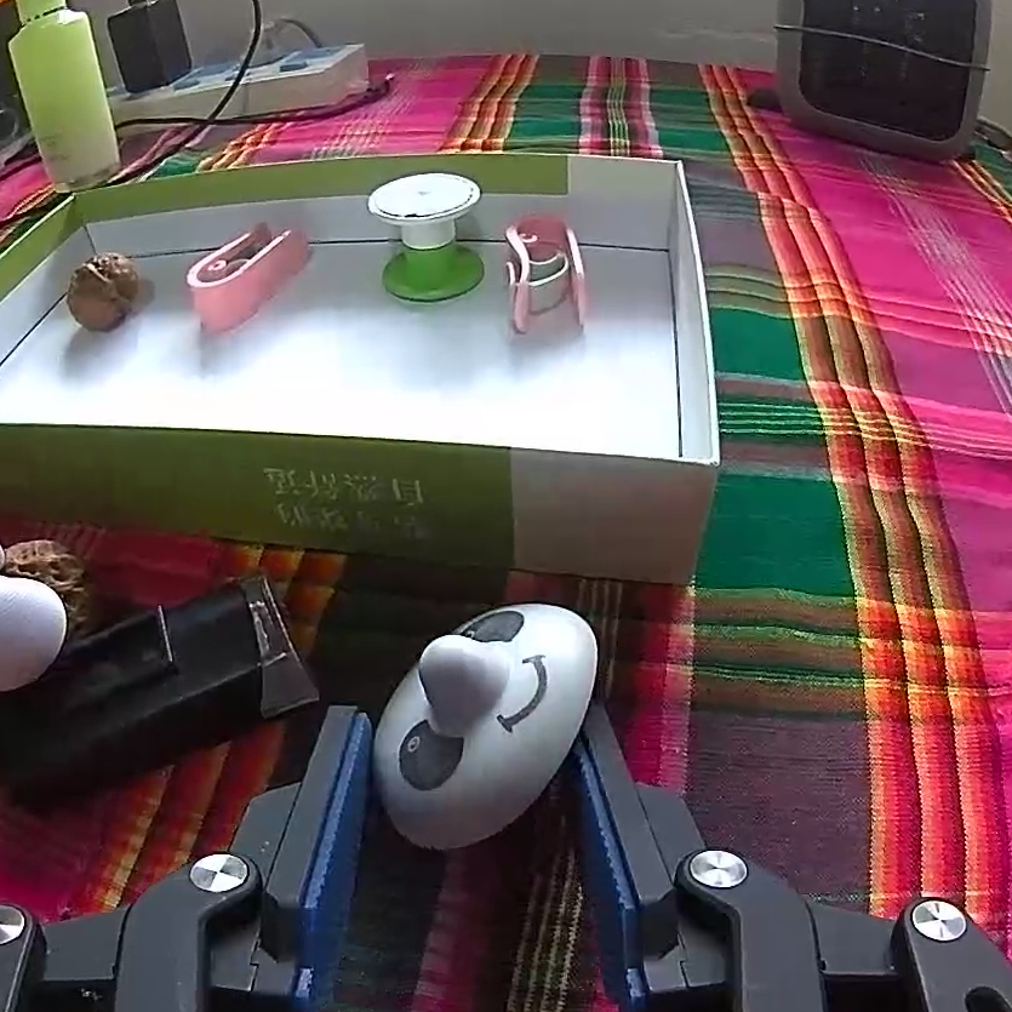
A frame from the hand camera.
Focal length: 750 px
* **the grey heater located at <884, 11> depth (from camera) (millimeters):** 259
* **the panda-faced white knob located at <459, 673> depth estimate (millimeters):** 107
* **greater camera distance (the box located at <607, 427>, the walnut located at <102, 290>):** walnut
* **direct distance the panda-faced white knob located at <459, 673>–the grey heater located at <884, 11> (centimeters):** 39.0
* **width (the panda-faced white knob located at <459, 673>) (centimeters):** 1.3
